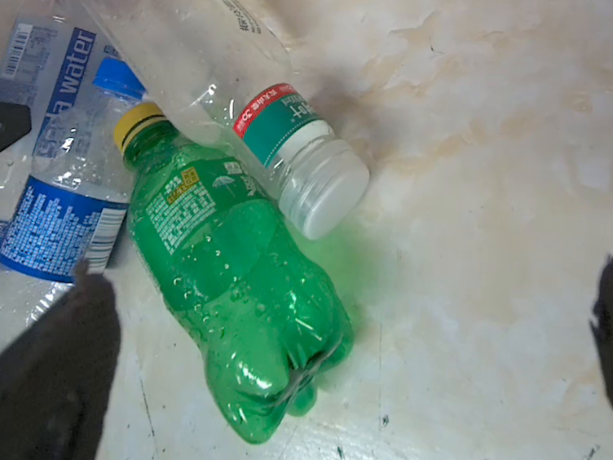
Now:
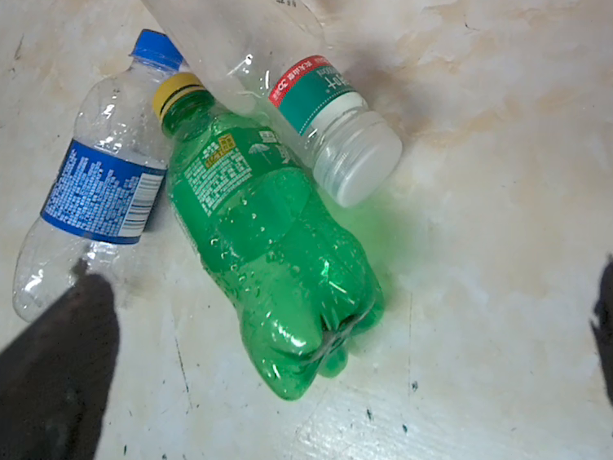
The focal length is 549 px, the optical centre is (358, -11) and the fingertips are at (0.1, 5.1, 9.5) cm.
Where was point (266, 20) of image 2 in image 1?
[229, 48]
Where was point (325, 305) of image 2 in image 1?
[292, 342]
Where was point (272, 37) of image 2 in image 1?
[236, 64]
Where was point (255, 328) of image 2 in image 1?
[220, 369]
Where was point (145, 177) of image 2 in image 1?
[107, 212]
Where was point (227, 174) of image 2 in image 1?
[189, 209]
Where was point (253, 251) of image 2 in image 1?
[217, 289]
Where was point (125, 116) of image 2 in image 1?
[84, 149]
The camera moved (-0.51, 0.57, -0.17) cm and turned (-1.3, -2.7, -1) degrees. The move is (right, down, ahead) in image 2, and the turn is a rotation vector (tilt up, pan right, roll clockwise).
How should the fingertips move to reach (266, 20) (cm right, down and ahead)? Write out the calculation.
Same point in image 1: (229, 48)
Lens distortion: small, but non-square pixels can throw off triangulation
Depth ≈ 28.4 cm
Right of the camera = (x - centre x) * depth / focal length = (266 - 358) * 28.4 / 549 = -4.8 cm
Down from the camera = (y - centre y) * depth / focal length = (20 - (-11)) * 28.4 / 549 = 1.6 cm
Offset = (right, down, depth) - fingertips = (-4.8, 1.6, 28.4) - (0.1, 5.1, 9.5) = (-4.9, -3.5, 18.9) cm
Between the fingers? no
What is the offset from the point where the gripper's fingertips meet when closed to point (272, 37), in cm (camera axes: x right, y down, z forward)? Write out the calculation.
Same point in image 1: (236, 64)
Lens distortion: small, but non-square pixels can throw off triangulation
Depth ≈ 28.0 cm
Right of the camera ≈ -4.4 cm
Down from the camera ≈ 2.2 cm
Offset = (right, down, depth) - fingertips = (-4.4, 2.2, 28.0) - (0.1, 5.1, 9.5) = (-4.5, -2.9, 18.5) cm
Between the fingers? no
